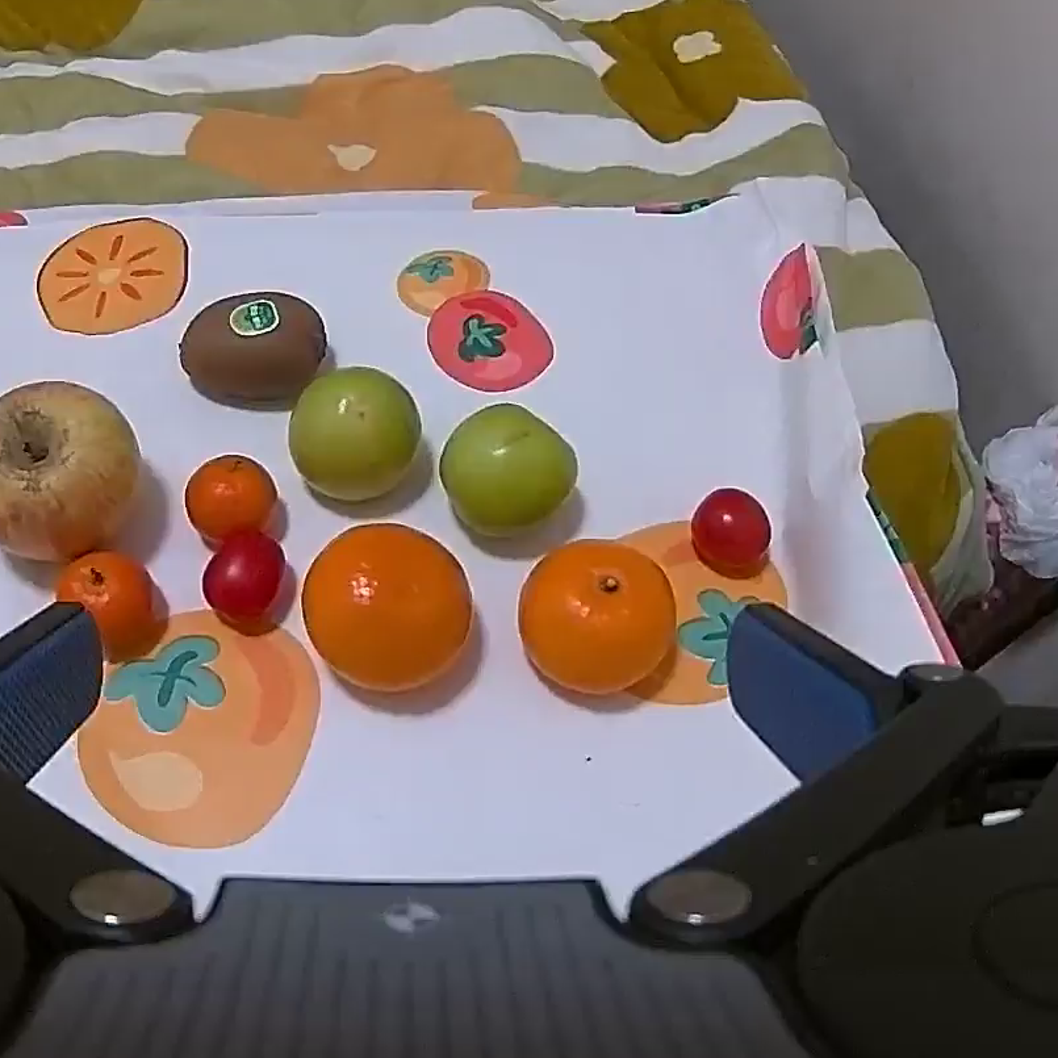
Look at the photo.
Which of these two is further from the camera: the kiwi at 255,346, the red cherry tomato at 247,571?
The kiwi.
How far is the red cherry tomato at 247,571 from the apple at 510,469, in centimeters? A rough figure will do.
Approx. 11 cm.
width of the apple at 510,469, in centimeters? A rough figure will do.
Approx. 5 cm.
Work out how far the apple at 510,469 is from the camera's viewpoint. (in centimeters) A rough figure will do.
Approx. 37 cm.
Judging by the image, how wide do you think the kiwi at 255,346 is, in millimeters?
Approx. 66 mm.
